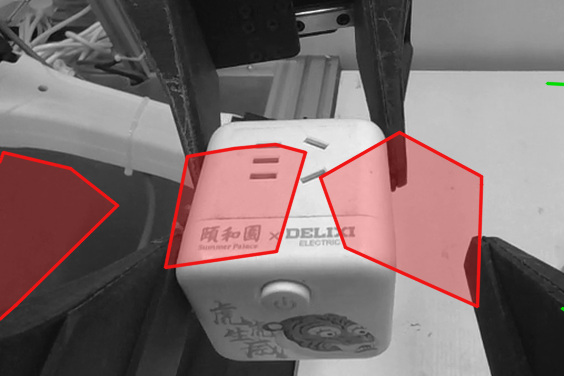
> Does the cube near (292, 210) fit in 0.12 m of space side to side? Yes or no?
Yes
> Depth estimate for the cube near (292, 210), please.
0.123 m
